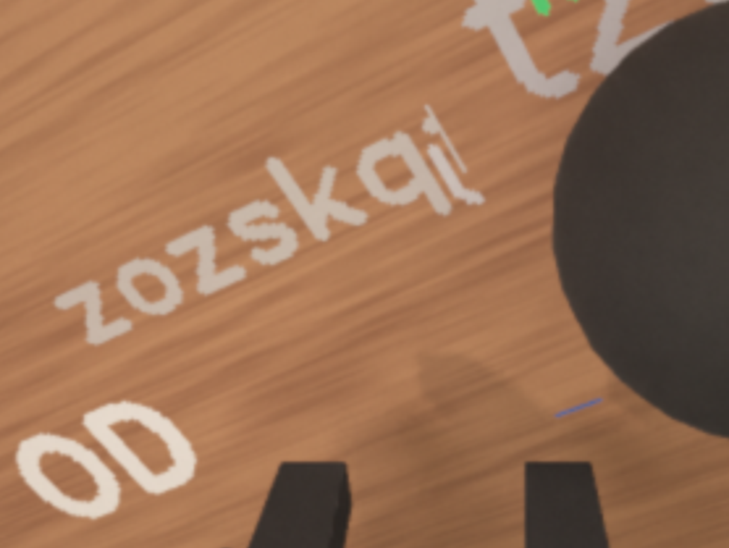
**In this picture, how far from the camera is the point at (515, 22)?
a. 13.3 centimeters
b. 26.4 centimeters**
a

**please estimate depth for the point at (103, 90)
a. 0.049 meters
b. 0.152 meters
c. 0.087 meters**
b

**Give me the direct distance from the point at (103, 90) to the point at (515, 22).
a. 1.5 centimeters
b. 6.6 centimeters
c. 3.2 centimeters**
b

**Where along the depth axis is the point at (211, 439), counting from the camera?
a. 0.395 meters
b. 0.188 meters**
b

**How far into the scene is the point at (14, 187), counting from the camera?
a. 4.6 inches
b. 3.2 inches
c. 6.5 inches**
c

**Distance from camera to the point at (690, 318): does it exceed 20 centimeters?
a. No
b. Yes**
a

